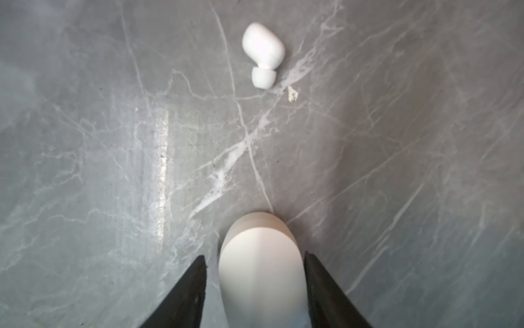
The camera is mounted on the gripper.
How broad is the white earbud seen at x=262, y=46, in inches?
~0.6 inches

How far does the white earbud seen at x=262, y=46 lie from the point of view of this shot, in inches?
~3.3 inches

